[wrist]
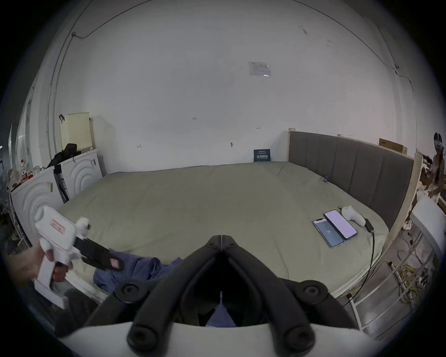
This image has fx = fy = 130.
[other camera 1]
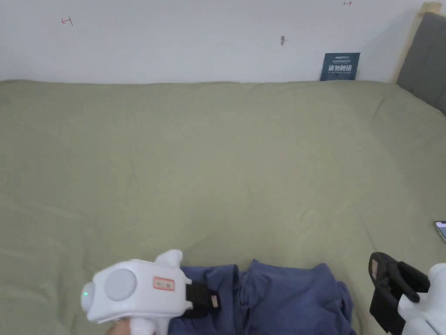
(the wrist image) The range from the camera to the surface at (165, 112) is 108.9 centimeters.
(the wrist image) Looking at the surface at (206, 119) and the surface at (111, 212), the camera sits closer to the surface at (111, 212).
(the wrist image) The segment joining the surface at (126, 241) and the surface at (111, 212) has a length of 27.2 centimeters.
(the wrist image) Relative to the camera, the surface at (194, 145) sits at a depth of 122.3 centimeters.
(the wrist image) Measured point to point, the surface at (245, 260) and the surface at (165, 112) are 135.2 centimeters apart.
